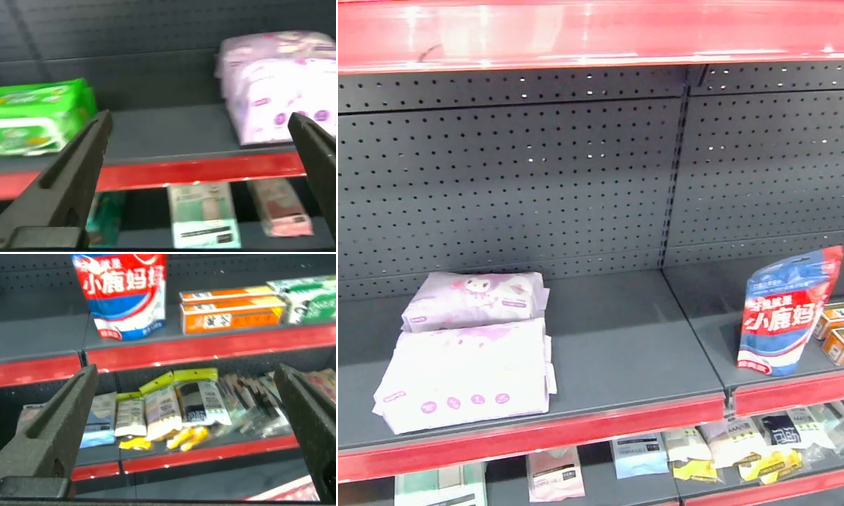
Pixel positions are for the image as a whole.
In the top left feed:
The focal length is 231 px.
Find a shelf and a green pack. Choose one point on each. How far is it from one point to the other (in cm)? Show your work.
Shelf: at (164, 133), depth ~ 39.6 cm
Green pack: at (27, 115), depth ~ 30.7 cm
Offset across the image ~ 17.8 cm
Depth offset = 39.6 - 30.7 = 8.9 cm
Distance = sqrt(offset across the image**2 + depth offset**2) = sqrt(17.8**2 + 8.9**2) = 19.9 cm
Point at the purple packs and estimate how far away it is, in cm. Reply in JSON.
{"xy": [304, 91], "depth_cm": 31.1}
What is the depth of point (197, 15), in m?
0.499
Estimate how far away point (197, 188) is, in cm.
64.4
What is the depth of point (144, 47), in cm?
53.2
